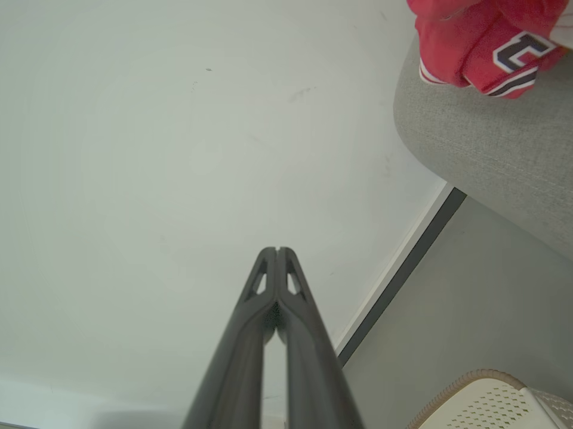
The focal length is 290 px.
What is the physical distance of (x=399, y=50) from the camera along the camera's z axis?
52.3cm

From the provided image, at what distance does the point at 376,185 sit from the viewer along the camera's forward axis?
62.7 cm

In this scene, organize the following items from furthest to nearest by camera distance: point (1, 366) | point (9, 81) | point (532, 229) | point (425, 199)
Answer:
point (1, 366) → point (425, 199) → point (9, 81) → point (532, 229)

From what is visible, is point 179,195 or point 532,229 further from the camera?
point 179,195

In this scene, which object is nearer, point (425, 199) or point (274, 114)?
point (274, 114)

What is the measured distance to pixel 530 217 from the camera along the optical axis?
225 mm

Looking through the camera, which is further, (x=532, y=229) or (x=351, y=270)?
(x=351, y=270)

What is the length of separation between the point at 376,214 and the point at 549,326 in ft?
1.161

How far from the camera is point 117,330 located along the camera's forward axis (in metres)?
0.743

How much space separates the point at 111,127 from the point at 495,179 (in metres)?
0.589

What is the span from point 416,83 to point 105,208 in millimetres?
605

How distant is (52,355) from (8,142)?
0.610 m

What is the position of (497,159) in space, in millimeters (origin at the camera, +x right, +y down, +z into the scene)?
(168, -44, 235)

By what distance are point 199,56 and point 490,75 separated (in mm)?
460

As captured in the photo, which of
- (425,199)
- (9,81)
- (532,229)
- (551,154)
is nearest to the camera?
(551,154)

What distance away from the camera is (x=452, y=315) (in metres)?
0.592

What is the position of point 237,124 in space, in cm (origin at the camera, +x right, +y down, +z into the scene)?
(-9.2, -16.7, 55.2)

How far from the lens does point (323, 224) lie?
655 mm

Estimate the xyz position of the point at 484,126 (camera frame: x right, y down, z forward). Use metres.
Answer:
(0.163, -0.073, 0.244)

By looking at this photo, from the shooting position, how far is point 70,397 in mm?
849

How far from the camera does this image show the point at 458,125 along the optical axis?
0.908 feet

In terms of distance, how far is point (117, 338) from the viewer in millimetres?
754

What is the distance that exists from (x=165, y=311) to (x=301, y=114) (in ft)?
1.912
